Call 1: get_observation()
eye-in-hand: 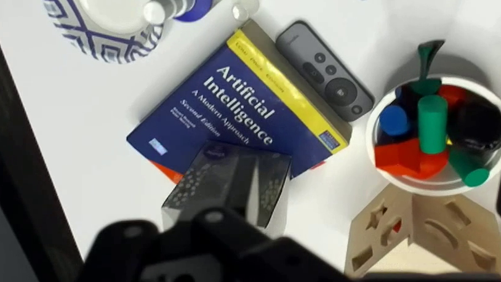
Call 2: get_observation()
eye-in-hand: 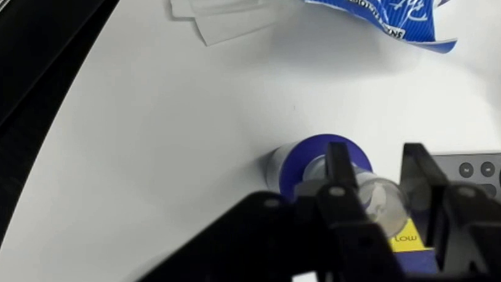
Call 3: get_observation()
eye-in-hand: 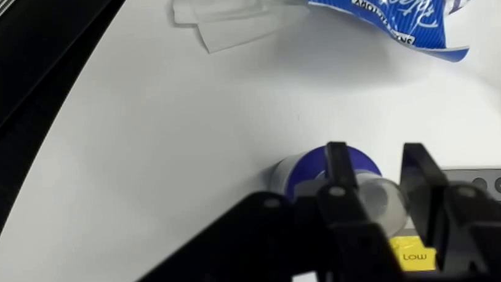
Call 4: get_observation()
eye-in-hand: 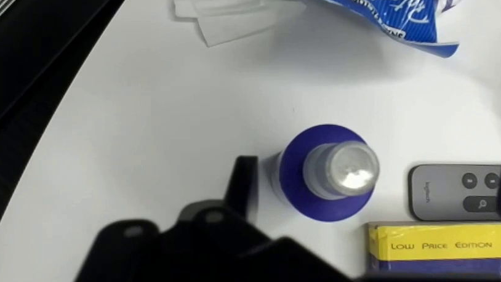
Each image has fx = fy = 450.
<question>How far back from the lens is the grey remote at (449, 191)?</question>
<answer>35.7 centimetres</answer>
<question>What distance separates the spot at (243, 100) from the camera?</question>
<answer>37.0 centimetres</answer>
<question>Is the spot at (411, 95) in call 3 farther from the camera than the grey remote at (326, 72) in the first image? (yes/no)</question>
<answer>No</answer>
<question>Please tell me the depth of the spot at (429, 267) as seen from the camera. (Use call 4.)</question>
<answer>31.5 centimetres</answer>
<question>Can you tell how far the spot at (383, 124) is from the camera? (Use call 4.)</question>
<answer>36.9 centimetres</answer>
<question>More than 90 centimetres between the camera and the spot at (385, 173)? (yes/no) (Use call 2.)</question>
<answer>No</answer>
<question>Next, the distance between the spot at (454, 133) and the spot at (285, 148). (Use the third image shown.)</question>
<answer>14.2 centimetres</answer>
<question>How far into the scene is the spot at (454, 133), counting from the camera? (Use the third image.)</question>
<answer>36.0 centimetres</answer>
